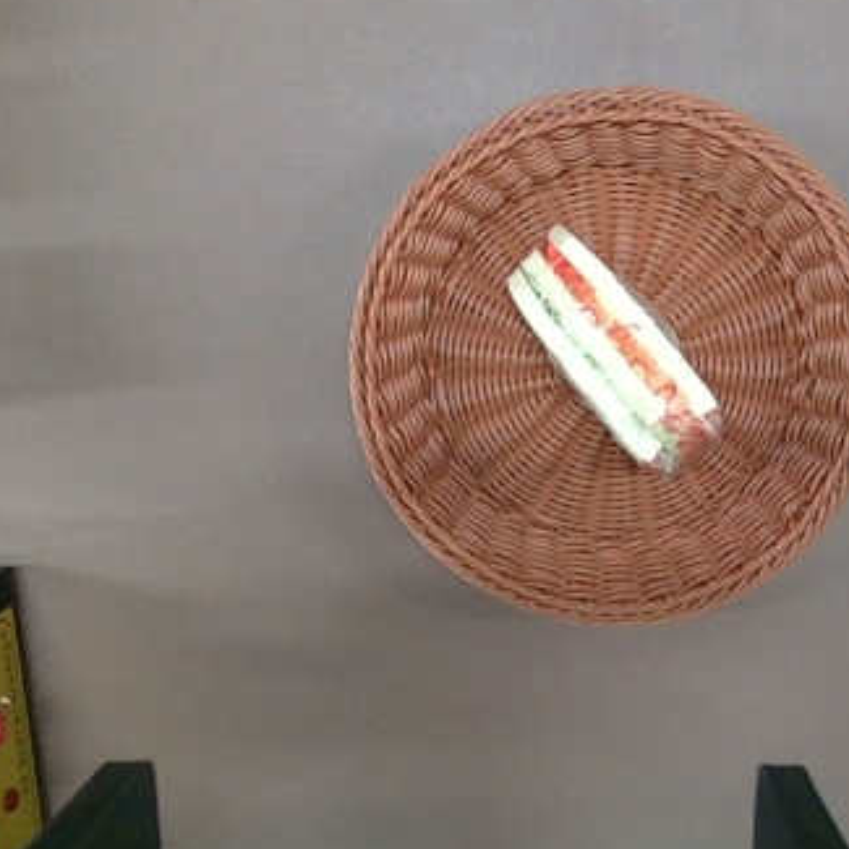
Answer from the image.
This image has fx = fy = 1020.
> Give the lateral move that would center the gripper on the sandwich.
About 5.1 centimeters right.
> Up or down from the gripper's aim in the wrist cam: how far to the sandwich?
Go 4.5 centimeters up.
> Please report the distance between the lens and the sandwich.
Maybe 51.6 centimeters.
